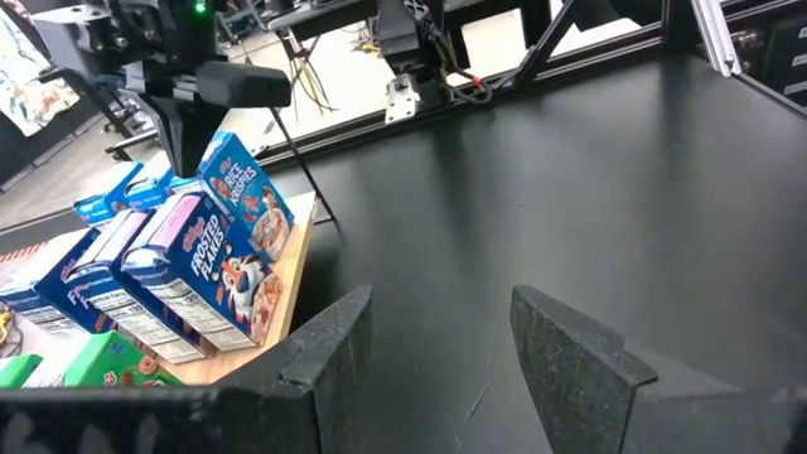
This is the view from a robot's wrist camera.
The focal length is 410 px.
Question: Sorting the image centre and the blue cereal box near (192, 259) by x descending, which comes first, the centre or the object?
Answer: the centre

Question: The green cereal carton near (23, 361) lands on which side, left or right, if the image is flipped top-to-bottom?
Answer: left

